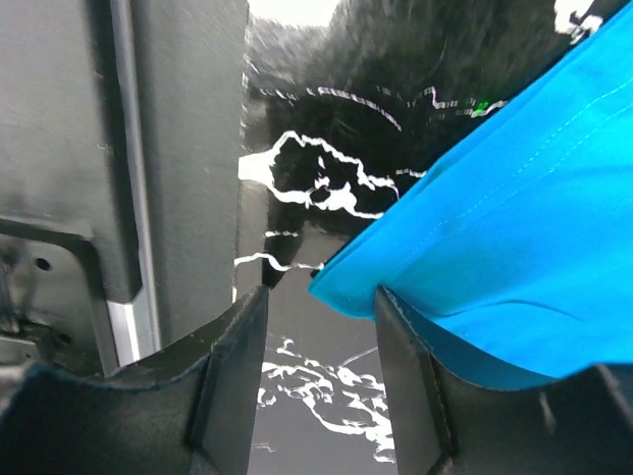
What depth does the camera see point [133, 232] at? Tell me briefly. 6.1 inches, roughly.
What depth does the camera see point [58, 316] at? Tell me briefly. 6.5 inches, roughly.
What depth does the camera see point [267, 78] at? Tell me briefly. 4.5 inches, roughly.
